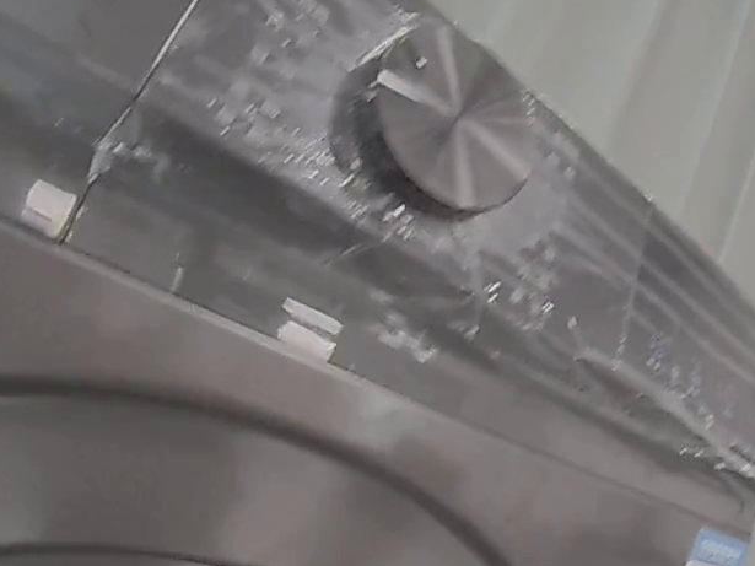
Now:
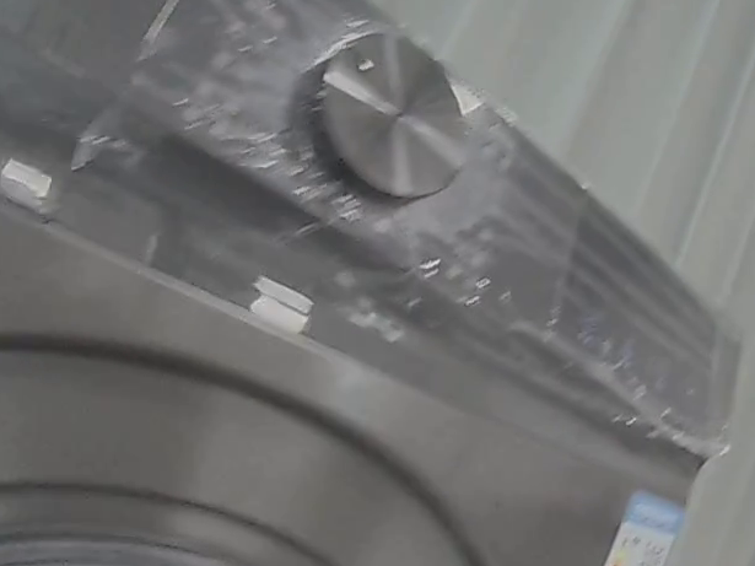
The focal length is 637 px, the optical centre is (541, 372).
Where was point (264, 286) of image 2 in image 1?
[291, 309]
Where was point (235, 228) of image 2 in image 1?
[268, 247]
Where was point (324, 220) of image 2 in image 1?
[378, 238]
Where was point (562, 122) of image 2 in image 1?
[600, 133]
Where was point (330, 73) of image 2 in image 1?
[381, 71]
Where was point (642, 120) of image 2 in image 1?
[674, 136]
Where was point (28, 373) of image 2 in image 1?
[37, 419]
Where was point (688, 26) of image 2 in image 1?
[716, 39]
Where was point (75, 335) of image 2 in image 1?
[90, 375]
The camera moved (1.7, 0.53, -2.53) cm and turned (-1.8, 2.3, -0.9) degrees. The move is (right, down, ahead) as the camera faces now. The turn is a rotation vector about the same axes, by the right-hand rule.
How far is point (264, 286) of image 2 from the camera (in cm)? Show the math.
Match in image 1: (291, 309)
Lens distortion: too large to triangulate
Depth by eye: about 19.6 cm
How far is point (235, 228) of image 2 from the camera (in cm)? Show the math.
Match in image 1: (268, 247)
Lens distortion: too large to triangulate
Depth by eye: about 18.4 cm
